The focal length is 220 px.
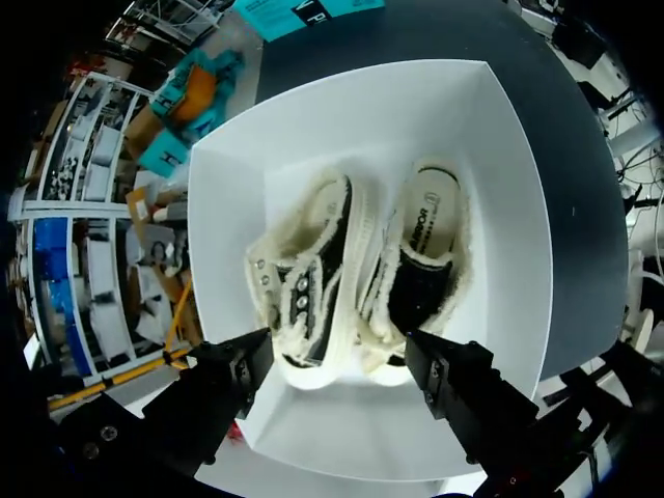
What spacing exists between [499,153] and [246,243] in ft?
0.982

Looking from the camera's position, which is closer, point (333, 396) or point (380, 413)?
point (380, 413)

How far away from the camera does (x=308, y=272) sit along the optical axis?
18.1cm

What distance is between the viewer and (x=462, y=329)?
0.771 feet

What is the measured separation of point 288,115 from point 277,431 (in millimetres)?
373

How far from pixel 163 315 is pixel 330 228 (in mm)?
2037

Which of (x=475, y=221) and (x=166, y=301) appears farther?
(x=166, y=301)

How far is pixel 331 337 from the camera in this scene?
0.219 meters

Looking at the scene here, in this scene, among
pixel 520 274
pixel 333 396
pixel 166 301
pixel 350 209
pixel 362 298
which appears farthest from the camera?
pixel 166 301

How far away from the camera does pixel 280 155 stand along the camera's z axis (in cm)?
25.9

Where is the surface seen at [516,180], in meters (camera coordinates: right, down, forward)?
(0.138, -0.059, 0.122)

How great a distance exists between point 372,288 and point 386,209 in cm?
9.9

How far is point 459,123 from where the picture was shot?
0.648ft

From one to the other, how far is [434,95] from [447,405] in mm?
228

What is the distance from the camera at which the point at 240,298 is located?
9.66 inches

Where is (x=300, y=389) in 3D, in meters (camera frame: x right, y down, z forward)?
(-0.063, 0.218, 0.306)

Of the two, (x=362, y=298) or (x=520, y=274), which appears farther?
(x=362, y=298)

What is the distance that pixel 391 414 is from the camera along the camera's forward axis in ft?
0.787

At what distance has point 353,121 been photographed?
201 mm

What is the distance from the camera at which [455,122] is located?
19.6 centimetres

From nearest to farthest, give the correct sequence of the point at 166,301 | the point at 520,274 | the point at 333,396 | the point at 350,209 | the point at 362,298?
the point at 520,274 < the point at 350,209 < the point at 362,298 < the point at 333,396 < the point at 166,301

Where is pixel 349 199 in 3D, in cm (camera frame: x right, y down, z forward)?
(1.0, -5.6, 21.6)

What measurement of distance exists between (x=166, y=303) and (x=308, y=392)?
6.085 ft
